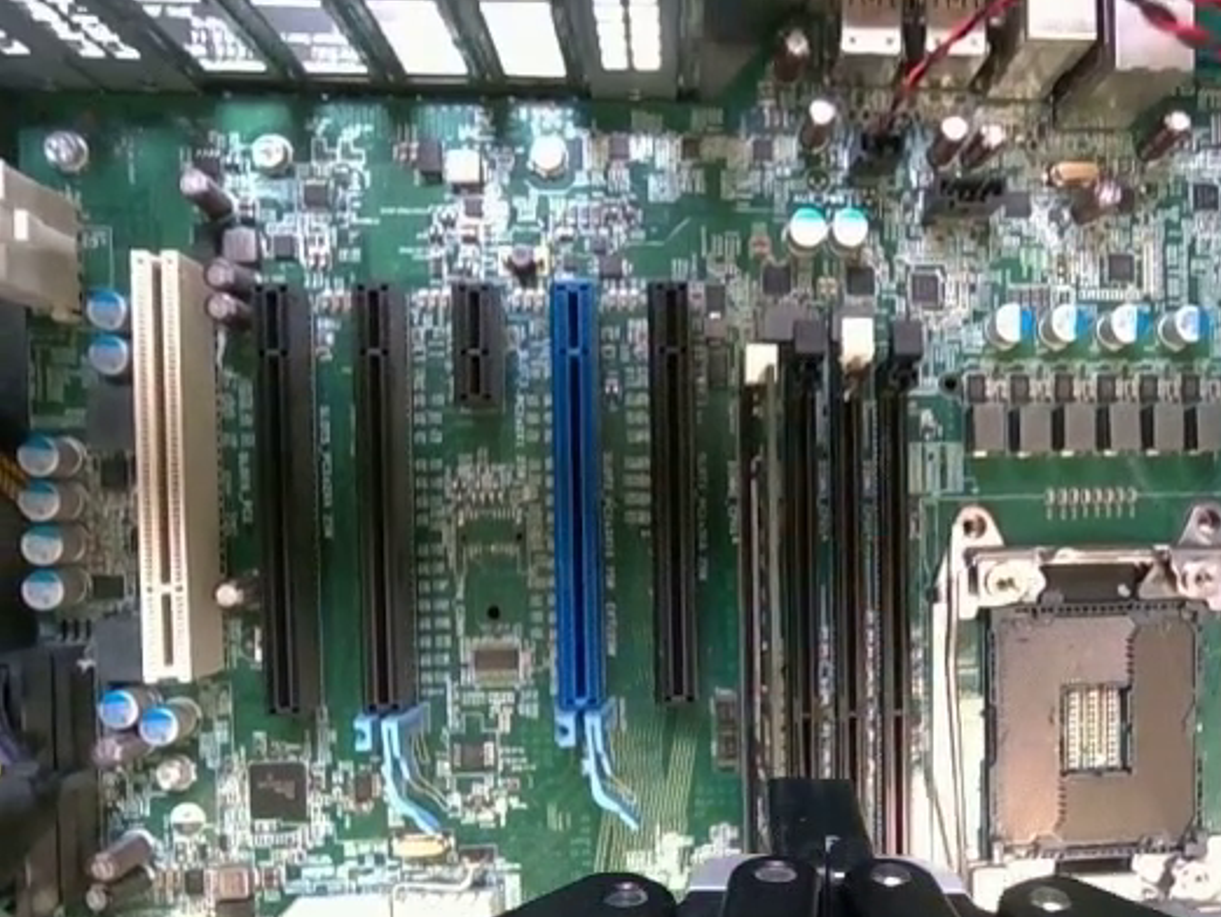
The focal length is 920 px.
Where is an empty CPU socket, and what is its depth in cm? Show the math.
Pixel: (1093, 724)
Opposite edges: (1093, 607), (1093, 847)
Size in the image = 847 − 607 = 240 px
Physical size ≈ 5.6 cm
Distance = focal length × physical size ÷ size in the image = 920 × 5.6 ÷ 240 = 21.5 cm
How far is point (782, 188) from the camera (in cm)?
20.4
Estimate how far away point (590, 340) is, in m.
0.192
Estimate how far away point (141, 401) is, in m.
0.180
